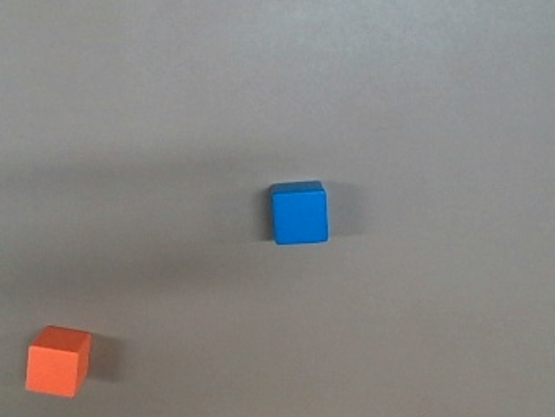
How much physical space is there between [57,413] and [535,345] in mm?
518

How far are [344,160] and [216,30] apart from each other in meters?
0.173

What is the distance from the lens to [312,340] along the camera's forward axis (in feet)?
2.107

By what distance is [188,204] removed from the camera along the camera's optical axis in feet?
1.998

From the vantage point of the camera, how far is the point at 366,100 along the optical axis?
587 millimetres

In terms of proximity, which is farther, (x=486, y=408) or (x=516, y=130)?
(x=486, y=408)

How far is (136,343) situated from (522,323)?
0.405 meters

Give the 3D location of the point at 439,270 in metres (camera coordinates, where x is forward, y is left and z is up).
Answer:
(0.626, -0.164, -0.063)

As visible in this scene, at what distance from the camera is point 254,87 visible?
584 millimetres

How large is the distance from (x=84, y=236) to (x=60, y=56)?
0.178 meters

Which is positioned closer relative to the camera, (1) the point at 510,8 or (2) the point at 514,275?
(1) the point at 510,8

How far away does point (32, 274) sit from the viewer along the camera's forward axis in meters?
0.624

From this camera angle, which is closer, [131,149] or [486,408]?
[131,149]

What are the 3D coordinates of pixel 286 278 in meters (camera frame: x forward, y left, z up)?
(0.627, -0.008, -0.072)

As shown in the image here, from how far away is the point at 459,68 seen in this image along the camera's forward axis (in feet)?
1.907

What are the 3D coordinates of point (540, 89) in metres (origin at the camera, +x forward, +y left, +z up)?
(0.586, -0.249, 0.113)

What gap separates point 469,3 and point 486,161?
149 millimetres

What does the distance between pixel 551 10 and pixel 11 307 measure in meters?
0.608

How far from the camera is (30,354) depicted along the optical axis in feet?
1.944

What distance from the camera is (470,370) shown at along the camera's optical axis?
65.2 centimetres

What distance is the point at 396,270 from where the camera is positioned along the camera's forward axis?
626 millimetres
